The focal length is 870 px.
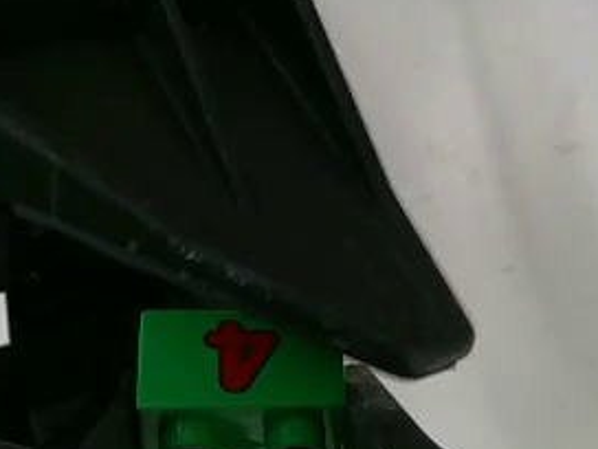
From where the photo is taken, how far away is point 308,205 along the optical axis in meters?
0.133

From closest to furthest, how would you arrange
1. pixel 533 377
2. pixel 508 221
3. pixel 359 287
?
pixel 359 287
pixel 533 377
pixel 508 221

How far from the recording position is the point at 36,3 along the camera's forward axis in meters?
0.139

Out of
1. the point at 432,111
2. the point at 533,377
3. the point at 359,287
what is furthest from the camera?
the point at 432,111

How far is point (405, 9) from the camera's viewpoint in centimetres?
51.7

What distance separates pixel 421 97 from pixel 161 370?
1.267ft

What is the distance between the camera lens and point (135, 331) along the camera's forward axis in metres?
0.201

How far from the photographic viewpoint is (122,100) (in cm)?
14.0

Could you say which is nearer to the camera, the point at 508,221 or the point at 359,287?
the point at 359,287

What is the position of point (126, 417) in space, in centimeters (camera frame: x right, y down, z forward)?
(-2.5, 2.7, 12.2)

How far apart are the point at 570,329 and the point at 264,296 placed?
1.017 feet

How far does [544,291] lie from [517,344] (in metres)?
0.028

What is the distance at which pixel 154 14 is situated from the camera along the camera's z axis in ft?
0.485

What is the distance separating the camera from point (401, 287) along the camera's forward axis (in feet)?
0.413

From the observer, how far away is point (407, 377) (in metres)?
0.122

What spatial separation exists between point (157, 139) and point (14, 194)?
0.076ft

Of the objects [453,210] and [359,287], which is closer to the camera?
[359,287]

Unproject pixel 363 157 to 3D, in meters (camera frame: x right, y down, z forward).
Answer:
(0.010, -0.011, 0.140)

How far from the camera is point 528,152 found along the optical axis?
0.438 meters

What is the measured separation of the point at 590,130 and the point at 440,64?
0.339 feet

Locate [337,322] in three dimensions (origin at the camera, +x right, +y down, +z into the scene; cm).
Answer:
(0.5, 1.4, 12.1)

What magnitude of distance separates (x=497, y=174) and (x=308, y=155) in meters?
0.323

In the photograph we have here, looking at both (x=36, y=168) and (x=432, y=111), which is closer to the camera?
(x=36, y=168)
